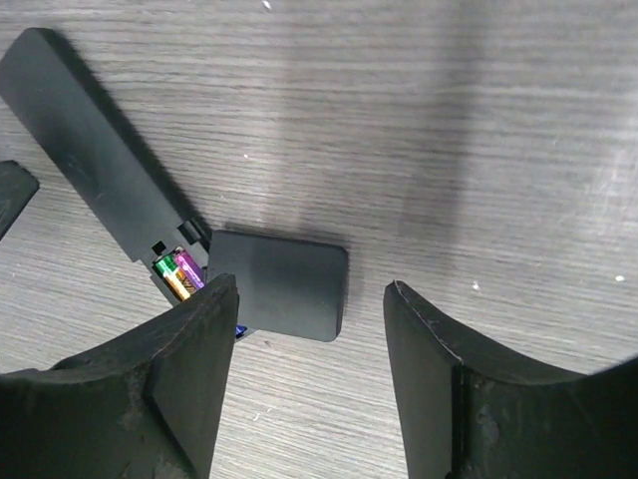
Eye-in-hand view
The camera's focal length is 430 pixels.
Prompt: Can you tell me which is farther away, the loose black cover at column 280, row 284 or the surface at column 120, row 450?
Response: loose black cover at column 280, row 284

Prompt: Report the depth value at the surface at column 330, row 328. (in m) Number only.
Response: 0.171

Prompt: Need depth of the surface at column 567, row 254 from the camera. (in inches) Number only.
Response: 5.6

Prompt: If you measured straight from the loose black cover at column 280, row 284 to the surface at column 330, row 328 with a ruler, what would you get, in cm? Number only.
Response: 2.6

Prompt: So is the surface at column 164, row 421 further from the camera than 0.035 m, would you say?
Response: Yes.

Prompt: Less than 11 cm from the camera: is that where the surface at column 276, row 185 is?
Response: No.

